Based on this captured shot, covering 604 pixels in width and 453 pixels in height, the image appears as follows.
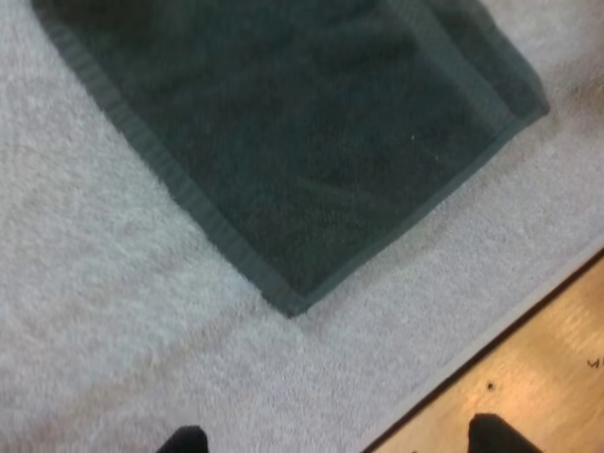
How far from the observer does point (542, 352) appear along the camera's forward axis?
0.377 meters

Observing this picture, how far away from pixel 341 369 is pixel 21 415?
6.35 inches

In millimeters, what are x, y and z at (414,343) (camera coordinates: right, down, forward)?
(60, 65, 345)

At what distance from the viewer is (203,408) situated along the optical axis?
11.51 inches

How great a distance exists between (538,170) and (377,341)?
0.577 feet

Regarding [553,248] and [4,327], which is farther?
[553,248]

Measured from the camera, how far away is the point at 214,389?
0.296 metres

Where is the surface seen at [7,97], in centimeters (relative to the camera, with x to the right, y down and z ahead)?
(-16.1, -7.2, 30.3)

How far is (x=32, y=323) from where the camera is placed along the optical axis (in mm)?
283

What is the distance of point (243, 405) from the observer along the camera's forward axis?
0.298m

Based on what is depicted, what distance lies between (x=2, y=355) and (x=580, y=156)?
389mm

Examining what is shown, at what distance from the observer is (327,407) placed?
31.2cm

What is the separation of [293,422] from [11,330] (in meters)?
0.147

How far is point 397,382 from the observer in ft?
1.100

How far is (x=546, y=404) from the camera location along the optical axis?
369 millimetres

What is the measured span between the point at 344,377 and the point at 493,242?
0.449 feet

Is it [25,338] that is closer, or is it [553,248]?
[25,338]

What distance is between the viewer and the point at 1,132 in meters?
0.298

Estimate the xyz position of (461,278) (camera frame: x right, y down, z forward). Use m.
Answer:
(0.093, 0.028, 0.364)

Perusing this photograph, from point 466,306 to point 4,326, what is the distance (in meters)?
0.258
